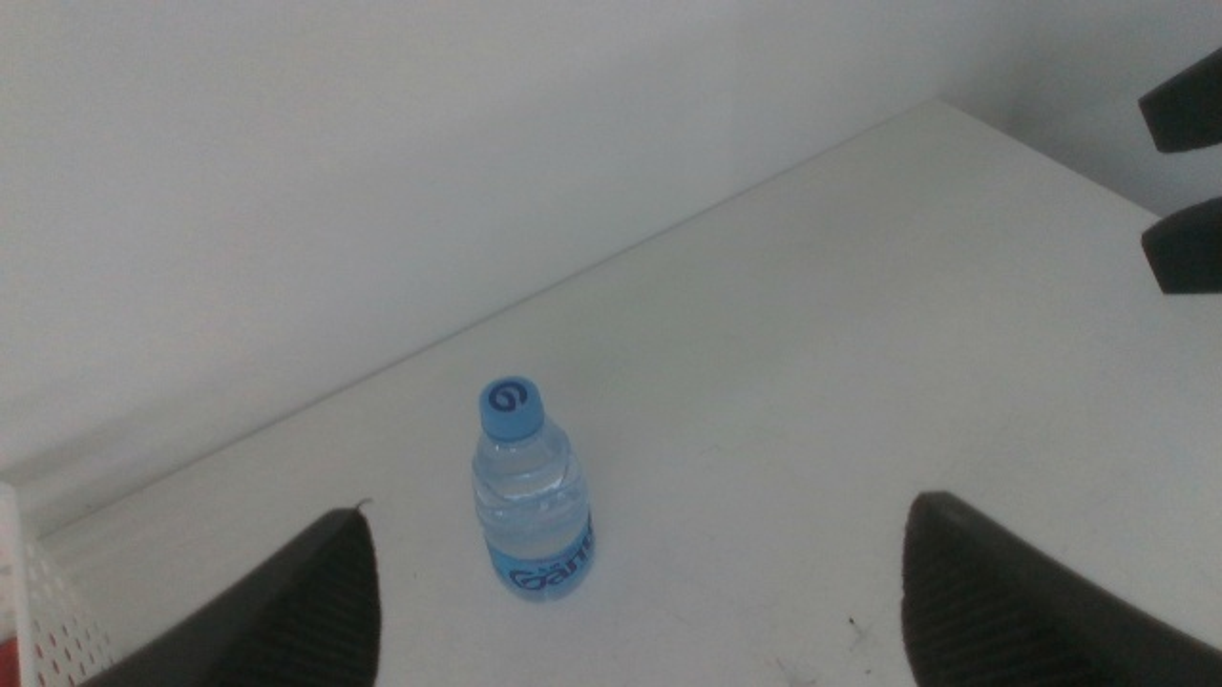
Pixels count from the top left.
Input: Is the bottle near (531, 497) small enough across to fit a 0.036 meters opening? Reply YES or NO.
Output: NO
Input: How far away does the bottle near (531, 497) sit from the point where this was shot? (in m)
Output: roughly 0.451 meters
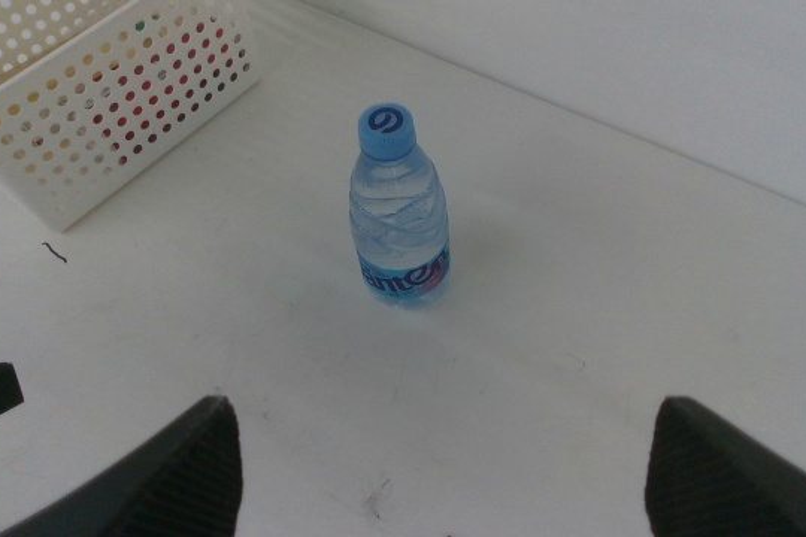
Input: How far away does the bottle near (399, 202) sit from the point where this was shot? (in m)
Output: roughly 0.399 meters
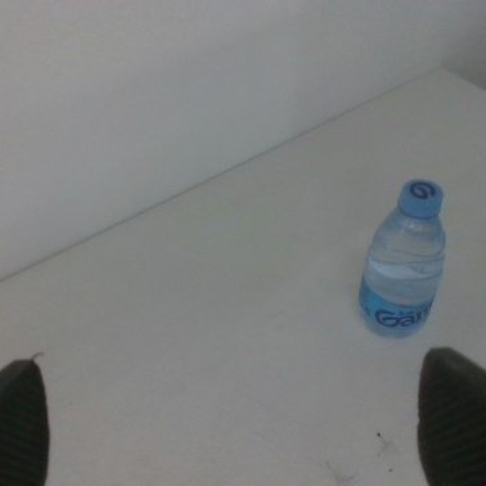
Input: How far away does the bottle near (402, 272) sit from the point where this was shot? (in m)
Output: roughly 0.499 meters
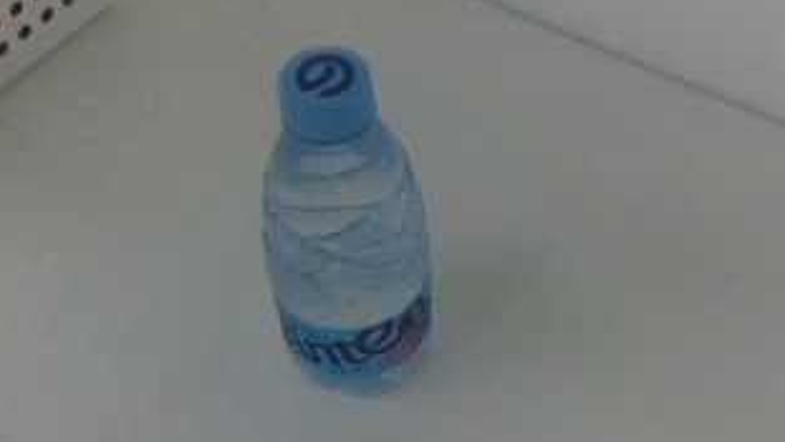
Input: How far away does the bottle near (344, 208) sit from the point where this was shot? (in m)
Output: roughly 0.397 meters
